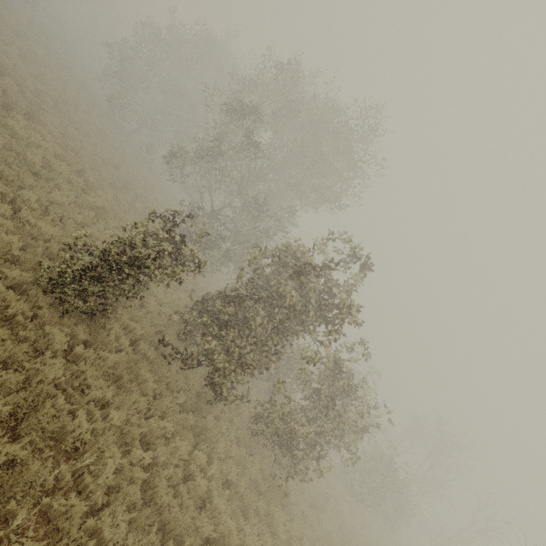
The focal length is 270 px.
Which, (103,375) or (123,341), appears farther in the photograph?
(123,341)

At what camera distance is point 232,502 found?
25.7 ft

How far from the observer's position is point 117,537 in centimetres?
456

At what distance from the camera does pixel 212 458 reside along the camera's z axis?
8.55 m

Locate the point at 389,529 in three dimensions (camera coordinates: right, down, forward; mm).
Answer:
(9158, 20160, 21469)

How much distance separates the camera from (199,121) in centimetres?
3500

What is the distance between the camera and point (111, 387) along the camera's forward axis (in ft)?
21.1

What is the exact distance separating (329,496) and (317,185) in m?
18.5

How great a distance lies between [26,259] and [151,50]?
34313 millimetres

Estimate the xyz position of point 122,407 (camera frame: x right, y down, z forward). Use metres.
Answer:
(-3.60, 3.22, 6.54)

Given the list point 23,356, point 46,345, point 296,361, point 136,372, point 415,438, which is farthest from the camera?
point 415,438

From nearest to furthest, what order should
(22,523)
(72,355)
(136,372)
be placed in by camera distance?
(22,523) → (72,355) → (136,372)

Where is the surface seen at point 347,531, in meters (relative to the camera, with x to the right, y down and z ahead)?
(3.90, 13.49, 14.27)

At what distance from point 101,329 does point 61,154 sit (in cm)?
1035

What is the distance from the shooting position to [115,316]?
826 centimetres

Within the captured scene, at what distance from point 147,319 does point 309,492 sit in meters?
11.9

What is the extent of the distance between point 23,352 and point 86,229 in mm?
6352

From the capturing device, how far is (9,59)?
14.4 m

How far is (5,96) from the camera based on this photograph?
10.6 meters

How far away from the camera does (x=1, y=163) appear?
8422 millimetres

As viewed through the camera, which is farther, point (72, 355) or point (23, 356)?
point (72, 355)

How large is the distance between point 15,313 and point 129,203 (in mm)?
13736

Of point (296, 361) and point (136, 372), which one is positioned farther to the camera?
point (296, 361)
